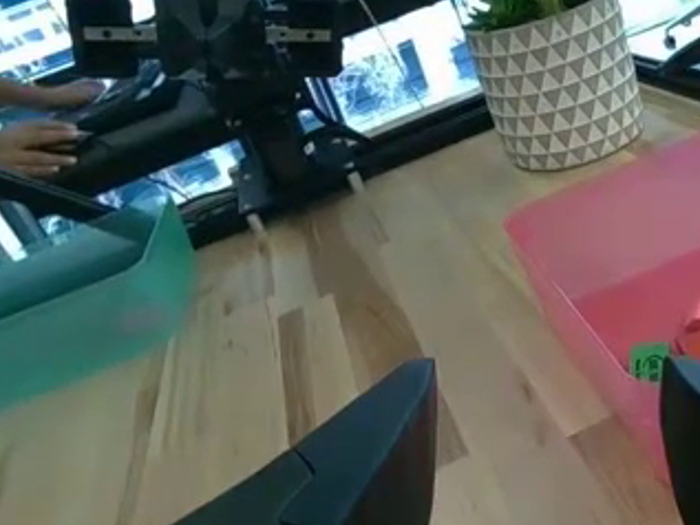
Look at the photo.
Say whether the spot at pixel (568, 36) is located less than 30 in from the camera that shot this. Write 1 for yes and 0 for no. 1
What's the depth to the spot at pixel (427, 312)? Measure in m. 0.477
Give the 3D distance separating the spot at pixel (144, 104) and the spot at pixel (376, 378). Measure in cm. 86.7
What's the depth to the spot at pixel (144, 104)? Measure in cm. 117.6
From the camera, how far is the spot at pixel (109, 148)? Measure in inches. 43.4
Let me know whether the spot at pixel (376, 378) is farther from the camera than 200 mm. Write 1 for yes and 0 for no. 1
